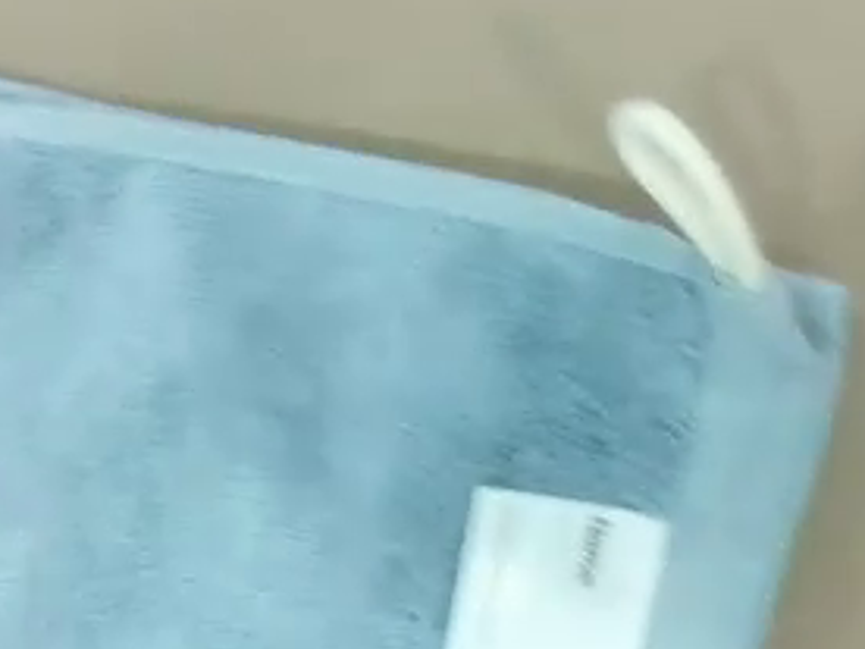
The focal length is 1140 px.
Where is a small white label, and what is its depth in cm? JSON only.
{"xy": [559, 575], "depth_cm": 20.4}
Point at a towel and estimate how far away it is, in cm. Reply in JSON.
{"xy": [1, 443], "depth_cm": 21.4}
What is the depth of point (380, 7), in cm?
19.9
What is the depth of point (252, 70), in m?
0.20
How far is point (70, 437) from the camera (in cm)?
21.2
